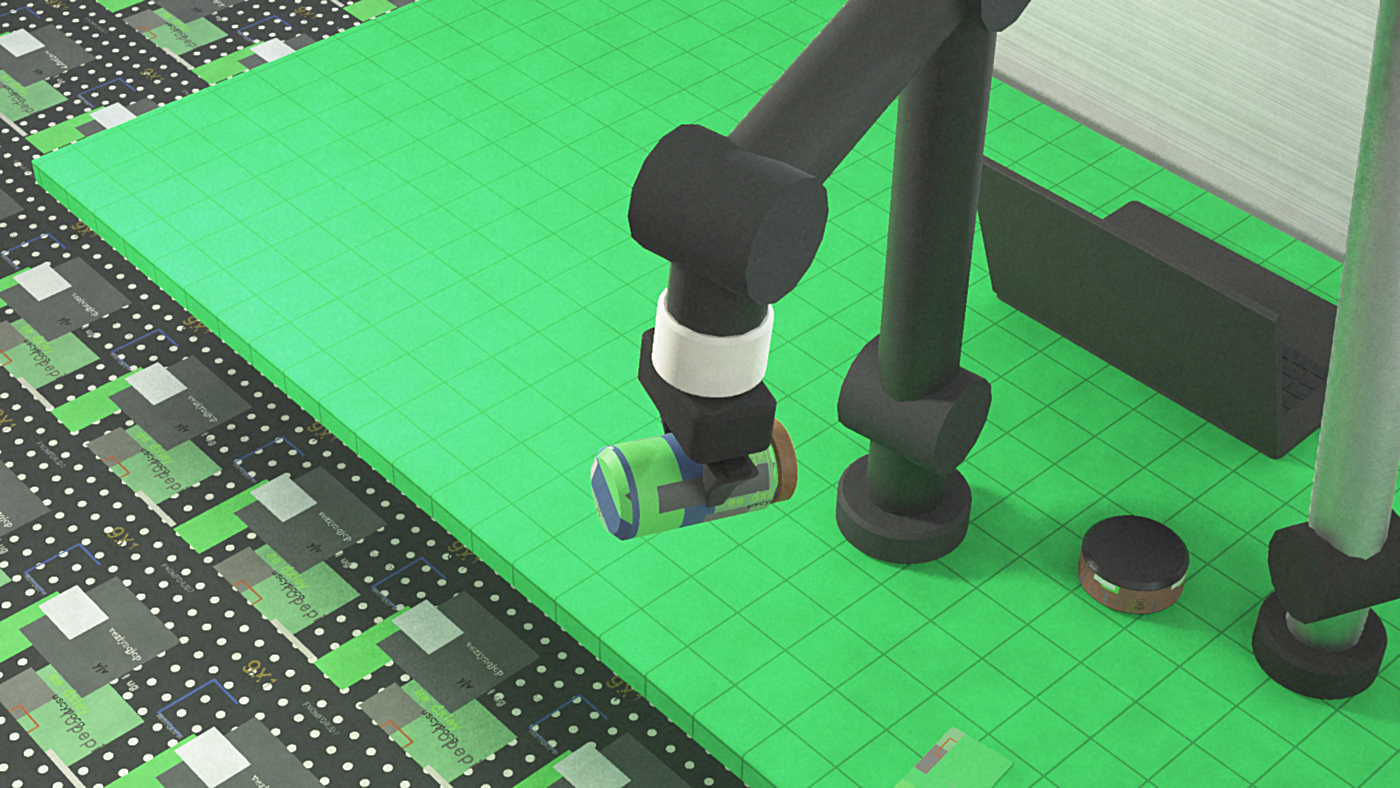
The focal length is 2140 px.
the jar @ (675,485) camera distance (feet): 4.6
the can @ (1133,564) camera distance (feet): 5.5
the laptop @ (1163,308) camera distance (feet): 5.9
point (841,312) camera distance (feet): 6.5
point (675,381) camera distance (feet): 4.4
